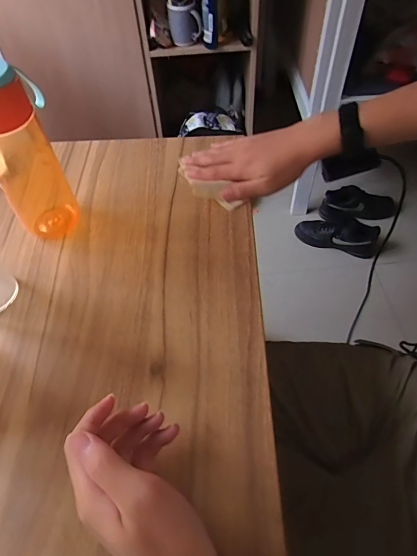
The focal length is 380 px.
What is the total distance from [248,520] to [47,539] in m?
0.158

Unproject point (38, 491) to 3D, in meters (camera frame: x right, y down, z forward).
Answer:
(-0.142, 0.178, 0.317)

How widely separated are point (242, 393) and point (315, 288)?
106.8 cm

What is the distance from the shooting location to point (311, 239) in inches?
55.63

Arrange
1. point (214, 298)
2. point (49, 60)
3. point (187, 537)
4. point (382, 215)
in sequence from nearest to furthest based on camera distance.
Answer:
point (187, 537), point (214, 298), point (49, 60), point (382, 215)

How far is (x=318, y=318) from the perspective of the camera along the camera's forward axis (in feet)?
4.285

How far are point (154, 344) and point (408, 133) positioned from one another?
371 mm

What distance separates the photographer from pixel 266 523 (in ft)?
0.967

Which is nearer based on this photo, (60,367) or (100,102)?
(60,367)

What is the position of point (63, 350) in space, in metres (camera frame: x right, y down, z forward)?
(-0.147, 0.074, 0.386)

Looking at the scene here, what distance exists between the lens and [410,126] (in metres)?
0.426

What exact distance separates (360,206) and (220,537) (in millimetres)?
1380

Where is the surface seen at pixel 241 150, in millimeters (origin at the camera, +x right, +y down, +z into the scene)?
(44, -172, 510)

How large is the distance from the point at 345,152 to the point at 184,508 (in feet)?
1.363

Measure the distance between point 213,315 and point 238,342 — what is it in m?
0.041

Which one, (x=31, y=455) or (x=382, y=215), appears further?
(x=382, y=215)

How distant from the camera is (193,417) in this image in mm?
345

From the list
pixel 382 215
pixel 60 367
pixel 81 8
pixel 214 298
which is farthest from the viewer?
pixel 382 215

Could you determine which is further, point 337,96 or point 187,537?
point 337,96

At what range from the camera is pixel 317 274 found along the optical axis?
137.9cm

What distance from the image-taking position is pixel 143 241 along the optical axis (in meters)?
0.467

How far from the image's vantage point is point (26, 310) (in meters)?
0.417

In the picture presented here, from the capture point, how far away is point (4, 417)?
0.348 meters
